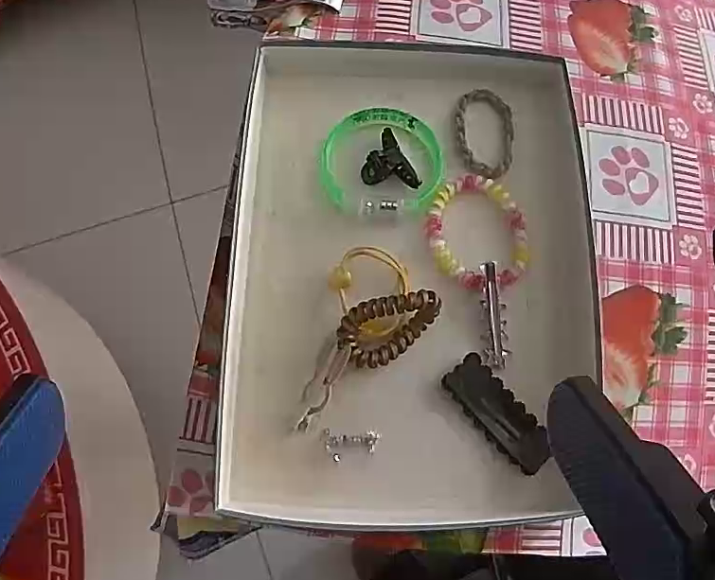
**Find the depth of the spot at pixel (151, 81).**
I'd estimate 98.2 centimetres.

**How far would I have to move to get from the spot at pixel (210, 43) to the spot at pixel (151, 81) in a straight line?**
Around 13.5 centimetres.

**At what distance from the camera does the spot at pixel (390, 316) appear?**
31.9 centimetres.

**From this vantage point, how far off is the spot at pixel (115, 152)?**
Depth: 94.9 centimetres.

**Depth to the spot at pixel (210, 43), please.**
Maybe 100.5 centimetres.

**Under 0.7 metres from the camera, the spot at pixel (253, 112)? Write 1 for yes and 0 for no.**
1

